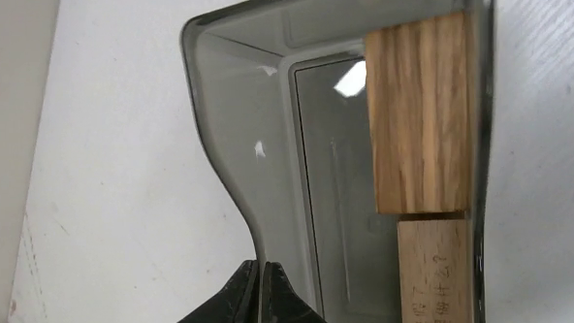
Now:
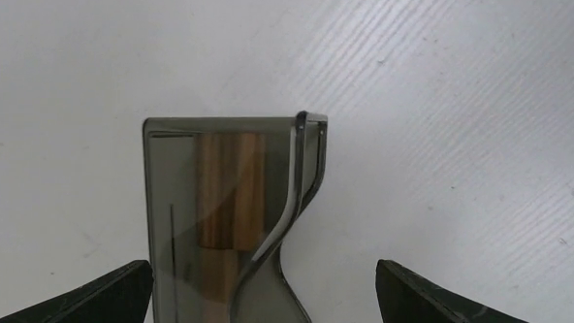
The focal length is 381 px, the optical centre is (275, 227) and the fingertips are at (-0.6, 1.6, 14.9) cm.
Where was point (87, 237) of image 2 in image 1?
[154, 265]
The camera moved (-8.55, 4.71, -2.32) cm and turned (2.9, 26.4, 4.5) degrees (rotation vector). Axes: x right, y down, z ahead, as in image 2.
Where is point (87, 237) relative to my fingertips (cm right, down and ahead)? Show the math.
Match in image 1: (154, 265)
Lens distortion: small
With the camera's turn undone = (154, 265) rotated by (-2.9, -26.4, -4.5) degrees = (-89, 322)
Parallax in x = -89 - 87 = -176 px
Pixels from centre = -89 - 275 = -364 px
Depth = (focal length * move right - pixels from centre * move ahead) / parallax = (381 * (-8.55) - (-364) * (-2.32)) / (-176) = (-3257.55 - 844.48) / (-176) = -4102.03 / (-176) = 23.3 cm
Right of the camera = (x - centre x) * depth / focal length = (87 - 275) * 23.3 / 381 = -11.5 cm
Down from the camera = (y - centre y) * depth / focal length = (237 - 227) * 23.3 / 381 = 0.6 cm
Offset = (right, down, depth) - fingertips = (-11.5, 0.6, 23.3) - (-0.6, 1.6, 14.9) = (-10.9, -1.0, 8.4) cm
If I closed now, would that point be between the fingertips? no
